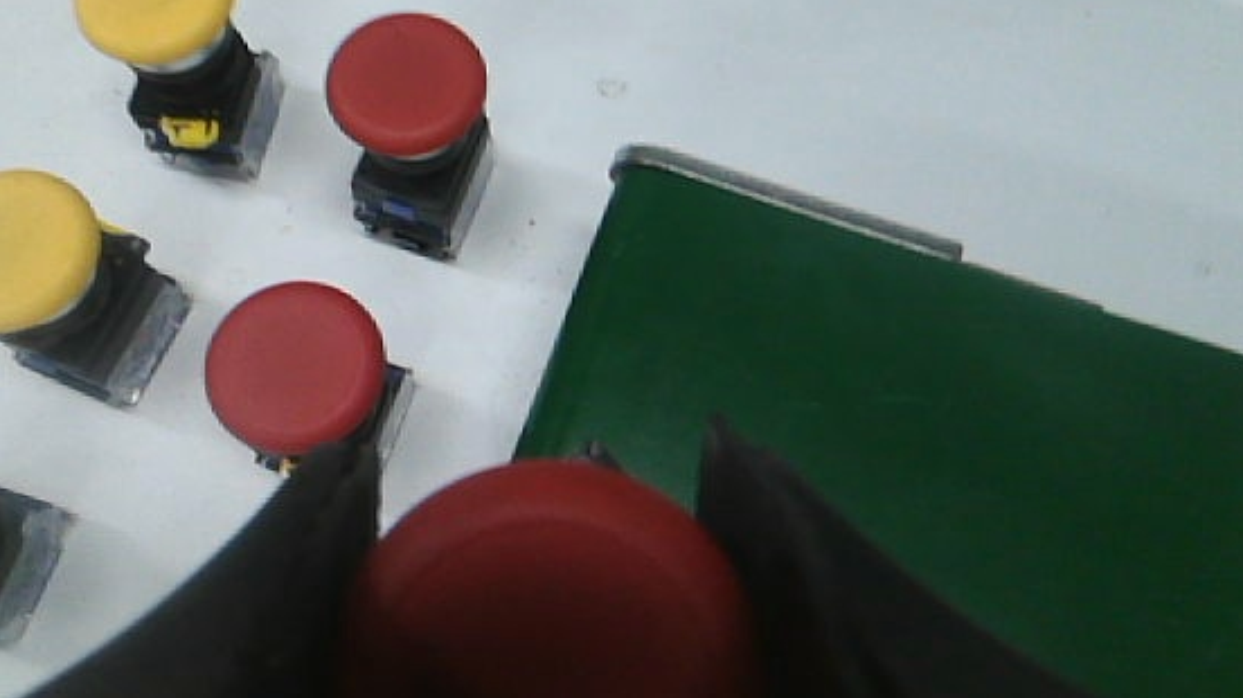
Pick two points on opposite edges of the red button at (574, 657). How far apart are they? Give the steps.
Real size ~ 3.6 cm
Opposite edges: (345, 657), (753, 657)
Size in the image = 753 - 345 = 408 px
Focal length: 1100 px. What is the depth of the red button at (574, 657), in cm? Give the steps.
Depth = focal length * real size / size in the image = 1100 * 3.6 / 408 = 9.7 cm
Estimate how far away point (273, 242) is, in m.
0.323
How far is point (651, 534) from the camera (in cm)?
9.8
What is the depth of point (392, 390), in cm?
28.1
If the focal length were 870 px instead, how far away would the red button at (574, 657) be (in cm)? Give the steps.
Depth = focal length * real size / size in the image = 870 * 3.6 / 408 = 7.7 cm
